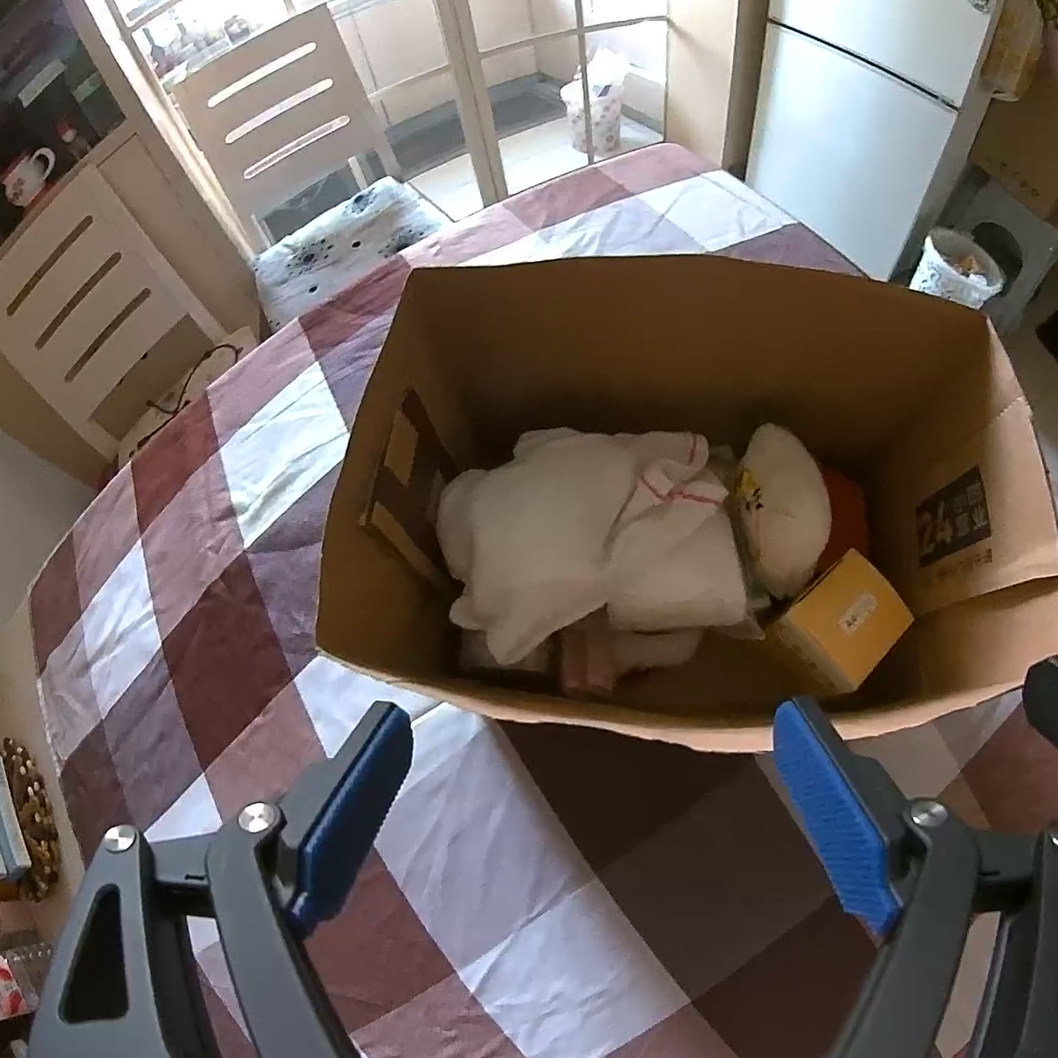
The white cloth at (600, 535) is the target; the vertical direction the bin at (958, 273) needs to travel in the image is down.
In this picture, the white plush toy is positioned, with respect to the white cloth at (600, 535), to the right.
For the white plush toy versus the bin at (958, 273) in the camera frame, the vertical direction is down.
